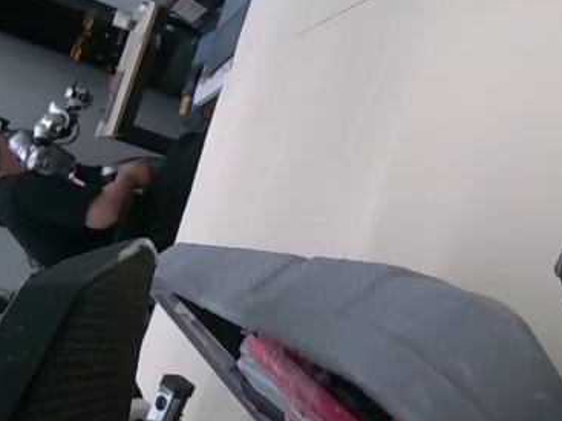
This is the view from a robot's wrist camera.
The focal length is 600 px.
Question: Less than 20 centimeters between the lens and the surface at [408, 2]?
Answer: Nope.

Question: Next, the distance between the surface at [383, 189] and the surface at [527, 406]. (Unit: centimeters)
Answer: About 23.8 centimeters.

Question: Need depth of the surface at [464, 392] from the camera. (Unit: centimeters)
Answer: About 7.5 centimeters.

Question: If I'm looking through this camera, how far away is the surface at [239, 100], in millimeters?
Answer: About 651 millimeters.

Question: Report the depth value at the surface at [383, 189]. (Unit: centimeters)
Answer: About 31.0 centimeters.

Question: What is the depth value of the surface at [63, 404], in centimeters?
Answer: About 6.6 centimeters.

